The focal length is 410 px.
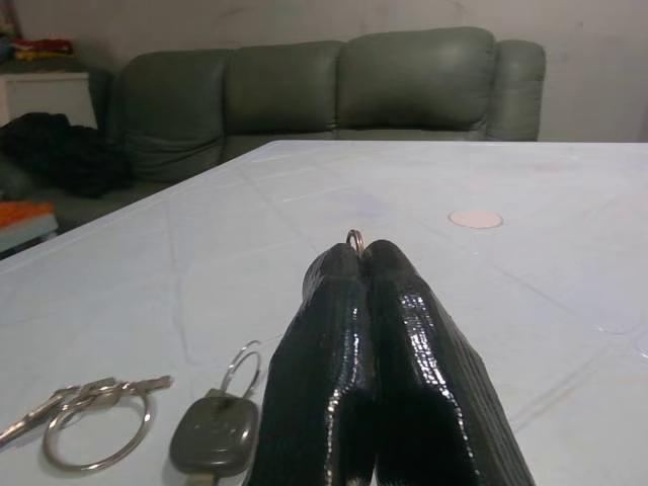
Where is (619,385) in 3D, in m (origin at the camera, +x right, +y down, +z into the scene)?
(0.130, 0.065, 0.180)

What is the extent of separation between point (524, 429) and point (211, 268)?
0.22 metres

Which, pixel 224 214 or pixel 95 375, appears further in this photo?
pixel 224 214

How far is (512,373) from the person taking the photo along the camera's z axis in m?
0.19

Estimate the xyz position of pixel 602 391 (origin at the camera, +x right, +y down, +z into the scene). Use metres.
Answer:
(0.120, 0.066, 0.176)

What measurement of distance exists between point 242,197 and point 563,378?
36.2 centimetres

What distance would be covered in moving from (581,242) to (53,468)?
0.35m

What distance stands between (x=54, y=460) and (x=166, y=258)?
0.593 ft

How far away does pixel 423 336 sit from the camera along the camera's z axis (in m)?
0.06

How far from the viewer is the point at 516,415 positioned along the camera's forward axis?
0.17 metres

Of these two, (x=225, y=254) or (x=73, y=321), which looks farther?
(x=225, y=254)

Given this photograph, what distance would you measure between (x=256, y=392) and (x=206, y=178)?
1.387 feet

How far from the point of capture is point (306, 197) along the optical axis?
17.95 inches

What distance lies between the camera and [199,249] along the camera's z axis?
13.25 inches

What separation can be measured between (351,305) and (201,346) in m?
0.17

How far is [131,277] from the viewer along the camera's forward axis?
0.29 metres

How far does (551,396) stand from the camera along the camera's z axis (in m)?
0.17

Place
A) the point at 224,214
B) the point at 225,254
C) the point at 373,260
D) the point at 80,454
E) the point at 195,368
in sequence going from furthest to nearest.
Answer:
the point at 224,214
the point at 225,254
the point at 195,368
the point at 80,454
the point at 373,260

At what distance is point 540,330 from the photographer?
21.9cm

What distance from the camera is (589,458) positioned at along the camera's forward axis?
0.484 ft

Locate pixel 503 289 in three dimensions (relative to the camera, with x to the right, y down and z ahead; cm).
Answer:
(11.4, 3.3, 26.0)

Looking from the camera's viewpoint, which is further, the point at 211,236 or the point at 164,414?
the point at 211,236

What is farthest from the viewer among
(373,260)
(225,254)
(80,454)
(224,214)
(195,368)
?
(224,214)
